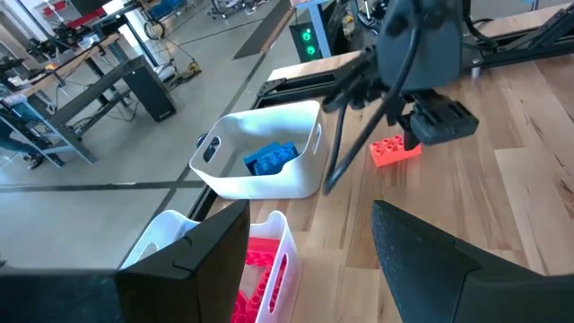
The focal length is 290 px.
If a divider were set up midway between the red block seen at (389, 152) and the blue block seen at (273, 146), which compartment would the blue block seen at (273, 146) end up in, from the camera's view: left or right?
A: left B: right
A
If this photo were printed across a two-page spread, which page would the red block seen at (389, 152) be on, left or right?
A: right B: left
A
